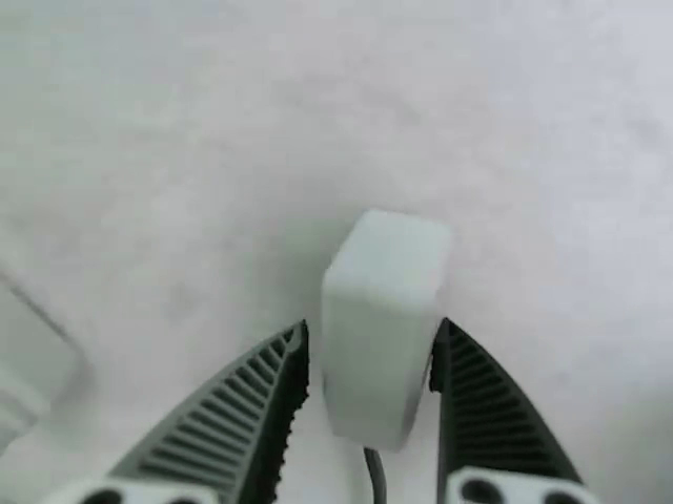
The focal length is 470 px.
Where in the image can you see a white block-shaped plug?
(381, 316)

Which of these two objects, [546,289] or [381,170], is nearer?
[381,170]

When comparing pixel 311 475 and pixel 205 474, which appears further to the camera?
pixel 311 475

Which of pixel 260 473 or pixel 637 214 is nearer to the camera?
pixel 260 473

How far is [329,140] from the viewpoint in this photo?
101 millimetres

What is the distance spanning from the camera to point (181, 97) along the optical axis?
94 millimetres

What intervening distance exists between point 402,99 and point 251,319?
0.068 m

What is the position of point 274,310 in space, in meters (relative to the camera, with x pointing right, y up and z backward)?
(-0.017, -0.015, -0.125)

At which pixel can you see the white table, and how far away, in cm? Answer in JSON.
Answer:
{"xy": [159, 158], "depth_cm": 10.1}

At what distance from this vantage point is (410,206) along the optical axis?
4.35 inches

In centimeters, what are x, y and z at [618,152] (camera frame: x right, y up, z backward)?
(6.2, 2.2, -10.6)

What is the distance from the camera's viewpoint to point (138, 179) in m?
0.103

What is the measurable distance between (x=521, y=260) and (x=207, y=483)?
0.288 ft

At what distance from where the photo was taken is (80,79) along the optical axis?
3.60 inches

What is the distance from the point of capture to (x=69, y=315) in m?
0.122

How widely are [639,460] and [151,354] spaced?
17.4 cm

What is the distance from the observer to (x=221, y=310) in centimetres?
12.4

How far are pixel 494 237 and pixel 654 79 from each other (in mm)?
46

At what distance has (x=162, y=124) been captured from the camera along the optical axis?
0.097 metres
